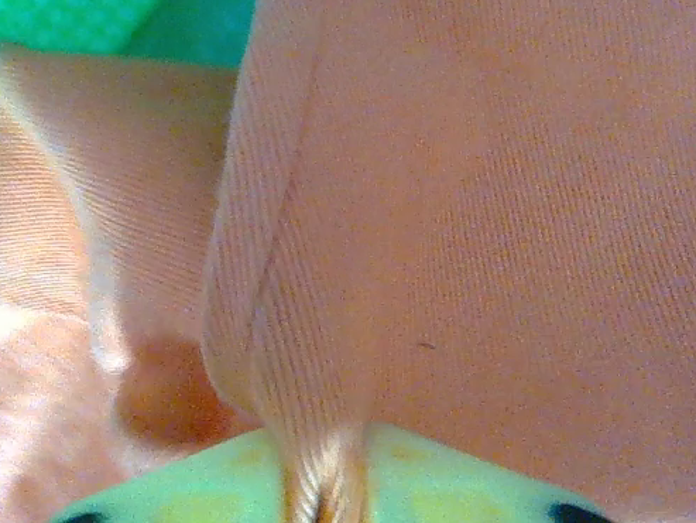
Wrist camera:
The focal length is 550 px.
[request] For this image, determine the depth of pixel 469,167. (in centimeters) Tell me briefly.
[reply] From where the picture was taken, pixel 469,167 is about 13.8 centimeters away.
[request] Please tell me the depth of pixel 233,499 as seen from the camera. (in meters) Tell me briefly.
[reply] Pixel 233,499 lies at roughly 0.070 meters from the camera.
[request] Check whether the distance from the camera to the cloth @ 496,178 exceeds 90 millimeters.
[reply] yes
